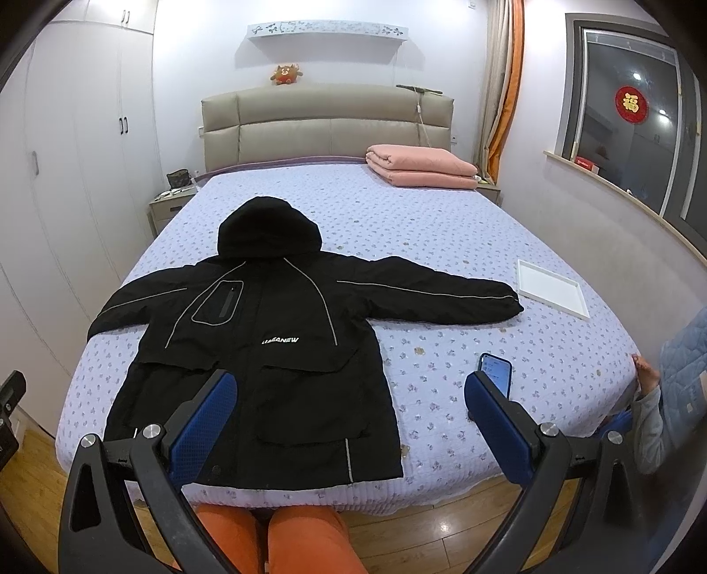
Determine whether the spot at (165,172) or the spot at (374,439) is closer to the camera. The spot at (374,439)
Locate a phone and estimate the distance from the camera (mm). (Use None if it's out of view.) (497,368), 481 millimetres
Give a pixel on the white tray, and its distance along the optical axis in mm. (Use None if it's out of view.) (552,287), 722 millimetres
